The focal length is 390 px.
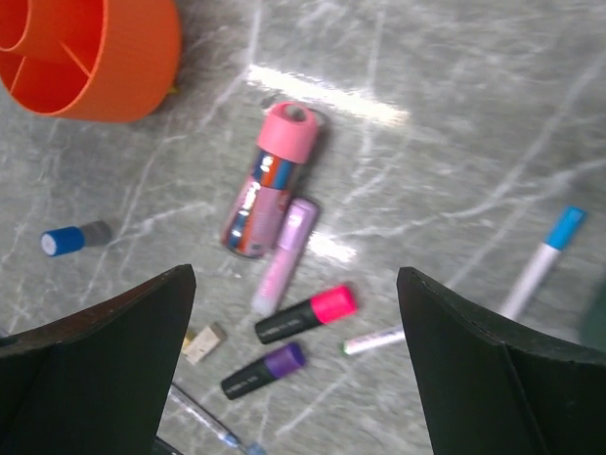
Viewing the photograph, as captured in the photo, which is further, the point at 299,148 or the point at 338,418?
the point at 338,418

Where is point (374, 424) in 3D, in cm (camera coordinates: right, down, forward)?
(6.7, 18.3, 35.6)

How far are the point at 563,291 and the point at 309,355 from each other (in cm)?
22.1

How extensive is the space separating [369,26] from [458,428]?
28.8 centimetres

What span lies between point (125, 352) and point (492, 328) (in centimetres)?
8.9

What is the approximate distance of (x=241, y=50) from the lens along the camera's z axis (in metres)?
0.339

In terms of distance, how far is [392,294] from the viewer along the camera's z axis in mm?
327

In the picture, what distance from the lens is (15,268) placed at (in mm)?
531

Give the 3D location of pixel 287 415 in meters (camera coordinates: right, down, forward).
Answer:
(-0.016, 0.193, 0.394)

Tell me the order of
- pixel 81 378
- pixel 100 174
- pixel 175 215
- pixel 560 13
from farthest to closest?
pixel 100 174 > pixel 175 215 > pixel 560 13 > pixel 81 378

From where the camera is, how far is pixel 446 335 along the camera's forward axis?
0.322 feet

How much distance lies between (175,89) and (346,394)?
1.093 ft

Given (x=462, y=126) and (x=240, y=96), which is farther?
(x=240, y=96)

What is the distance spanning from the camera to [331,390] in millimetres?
367

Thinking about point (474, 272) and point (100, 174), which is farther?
point (100, 174)

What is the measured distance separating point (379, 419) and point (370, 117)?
0.270 meters

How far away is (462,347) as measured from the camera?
0.289 feet

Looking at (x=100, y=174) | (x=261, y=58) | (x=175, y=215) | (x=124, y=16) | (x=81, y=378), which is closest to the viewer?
(x=81, y=378)

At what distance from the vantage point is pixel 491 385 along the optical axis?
0.074 m

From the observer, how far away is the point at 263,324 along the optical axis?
0.370 meters

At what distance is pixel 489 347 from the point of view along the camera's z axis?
7.4cm

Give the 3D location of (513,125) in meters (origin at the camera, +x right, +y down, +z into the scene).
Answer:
(0.150, -0.072, 0.269)

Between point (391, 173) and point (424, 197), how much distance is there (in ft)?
0.106
